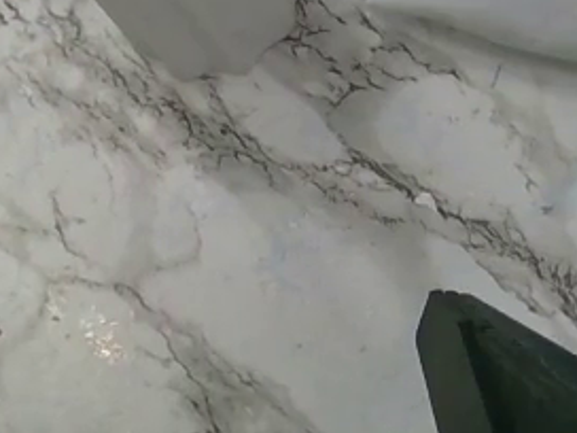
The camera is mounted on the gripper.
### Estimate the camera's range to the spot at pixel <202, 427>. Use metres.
Roughly 0.324 m from the viewpoint.

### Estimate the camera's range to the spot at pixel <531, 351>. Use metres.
Roughly 0.113 m from the viewpoint.

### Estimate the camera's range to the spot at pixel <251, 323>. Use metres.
Roughly 0.329 m from the viewpoint.

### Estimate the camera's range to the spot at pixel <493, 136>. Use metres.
Roughly 0.330 m from the viewpoint.

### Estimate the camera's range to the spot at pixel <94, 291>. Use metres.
Roughly 0.340 m from the viewpoint.

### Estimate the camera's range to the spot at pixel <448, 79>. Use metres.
Roughly 0.337 m from the viewpoint.

